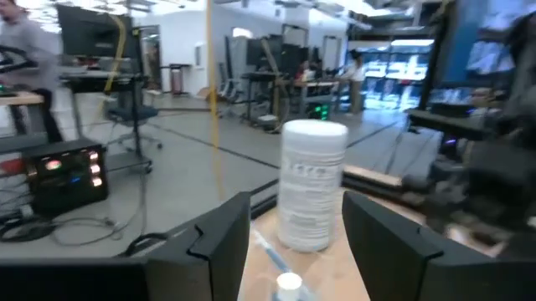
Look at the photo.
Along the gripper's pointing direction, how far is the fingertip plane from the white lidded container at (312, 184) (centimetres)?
Roughly 28.6 centimetres.
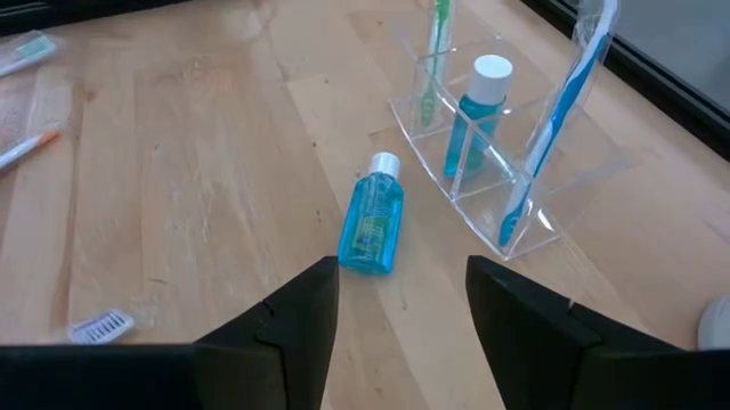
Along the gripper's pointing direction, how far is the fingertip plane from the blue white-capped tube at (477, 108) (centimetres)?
Roughly 13.9 centimetres.
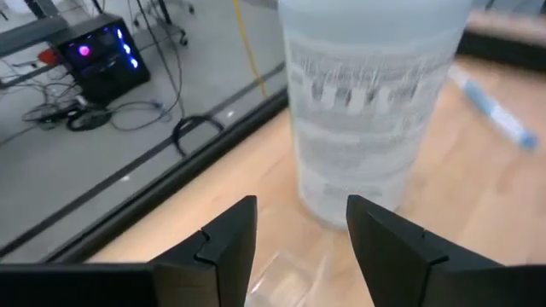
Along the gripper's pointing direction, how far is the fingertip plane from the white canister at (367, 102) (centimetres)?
Roughly 5.5 centimetres.
